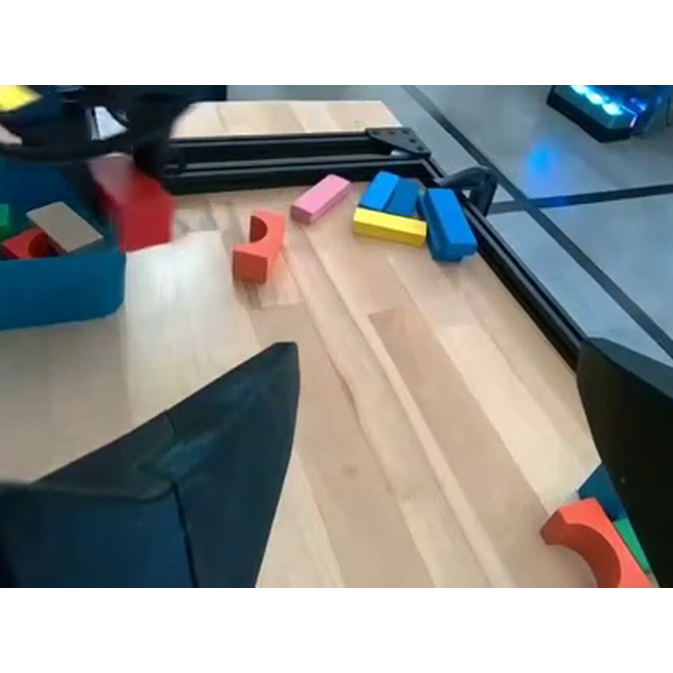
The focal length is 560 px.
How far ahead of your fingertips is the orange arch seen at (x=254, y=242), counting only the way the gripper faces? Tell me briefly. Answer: Looks like 34.5 centimeters.
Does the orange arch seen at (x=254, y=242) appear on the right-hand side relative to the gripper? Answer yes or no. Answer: no
